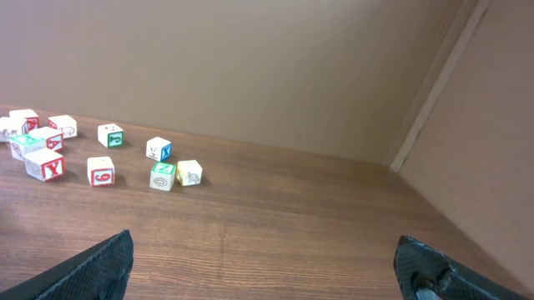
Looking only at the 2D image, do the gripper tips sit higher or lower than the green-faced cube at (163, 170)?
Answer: In the 2D image, the gripper tips appear lower than the green-faced cube at (163, 170).
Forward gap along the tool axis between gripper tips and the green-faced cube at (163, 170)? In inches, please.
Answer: The green-faced cube at (163, 170) is 11.0in ahead.
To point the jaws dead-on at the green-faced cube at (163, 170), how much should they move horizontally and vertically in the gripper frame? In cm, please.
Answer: You'd move 15.2cm left and 12.5cm down.
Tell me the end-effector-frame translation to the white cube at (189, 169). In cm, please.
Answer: It's 12.0cm left, 13.6cm down and 30.3cm forward.
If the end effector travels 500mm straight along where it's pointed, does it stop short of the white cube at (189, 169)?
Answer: No
